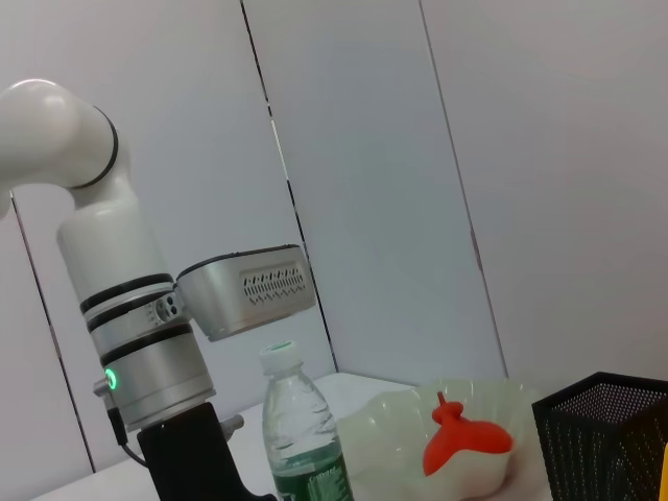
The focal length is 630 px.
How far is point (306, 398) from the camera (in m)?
0.508
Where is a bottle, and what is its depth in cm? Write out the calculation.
Location: (304, 432)
Edges: (263, 434), (333, 418)
Span in pixels = √((333 − 263)² + (434 − 418)²) = 72 px
Actual span ≈ 5.8 cm
Depth = focal length × actual span / span in pixels = 630 × 5.8 / 72 = 50.8 cm
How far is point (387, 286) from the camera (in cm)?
89.9
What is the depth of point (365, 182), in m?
0.877
